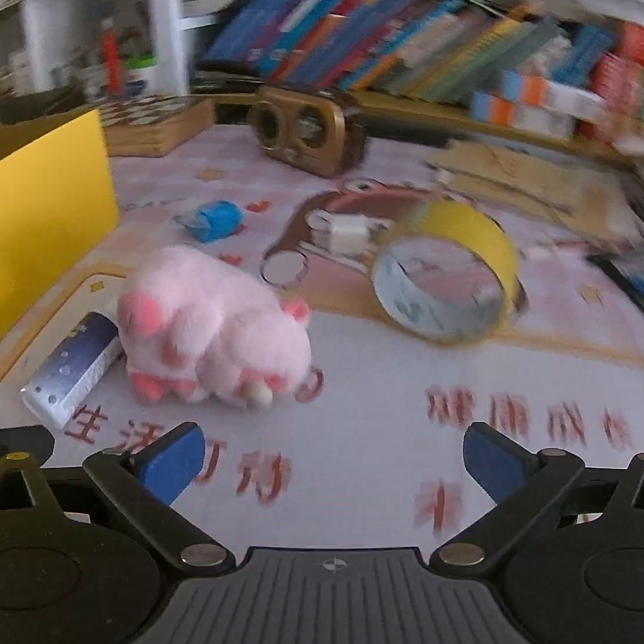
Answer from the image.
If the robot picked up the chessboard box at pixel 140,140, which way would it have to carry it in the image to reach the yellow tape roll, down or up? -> Down.
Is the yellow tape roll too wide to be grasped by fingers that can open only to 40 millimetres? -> Yes.
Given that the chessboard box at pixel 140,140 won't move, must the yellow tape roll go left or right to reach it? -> Left.
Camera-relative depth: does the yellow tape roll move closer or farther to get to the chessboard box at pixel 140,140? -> Farther.
